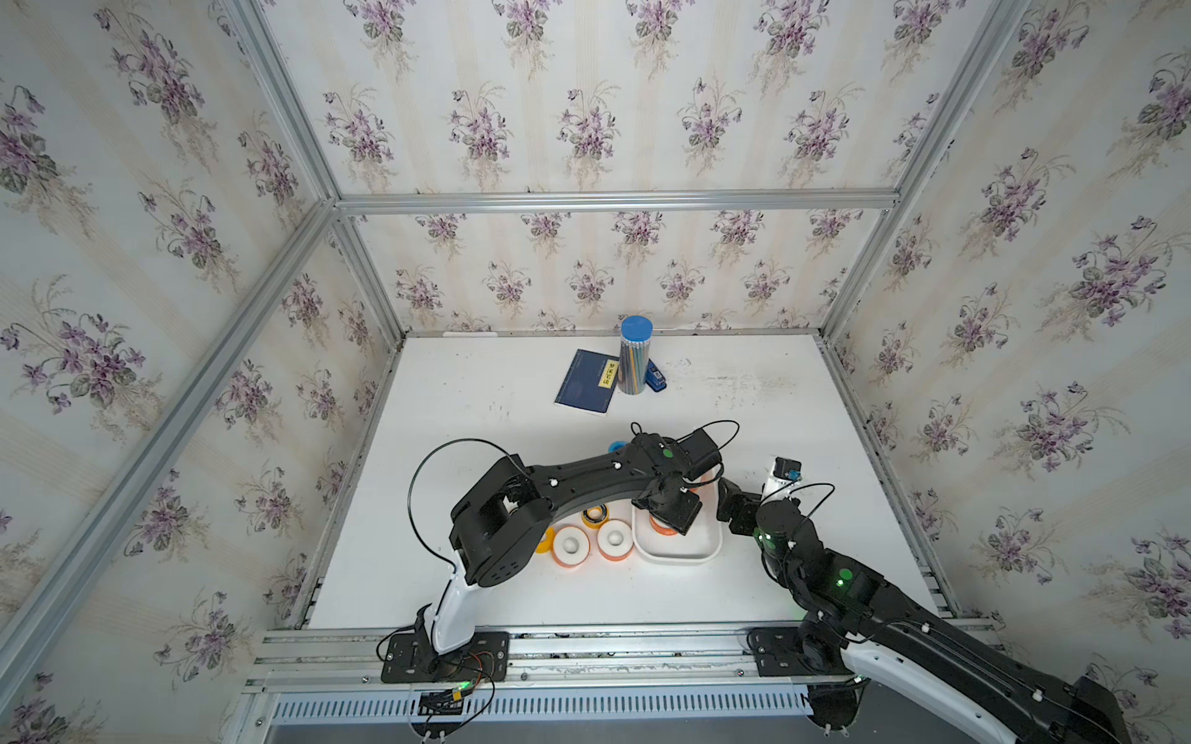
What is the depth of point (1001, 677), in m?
0.47
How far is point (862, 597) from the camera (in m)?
0.56
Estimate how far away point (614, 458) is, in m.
0.59
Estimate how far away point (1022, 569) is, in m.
0.74
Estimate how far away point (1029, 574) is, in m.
0.73
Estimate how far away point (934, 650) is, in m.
0.51
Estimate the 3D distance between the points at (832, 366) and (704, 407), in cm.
39.3
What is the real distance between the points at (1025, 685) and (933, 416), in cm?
58.0
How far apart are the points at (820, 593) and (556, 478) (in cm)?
37.5
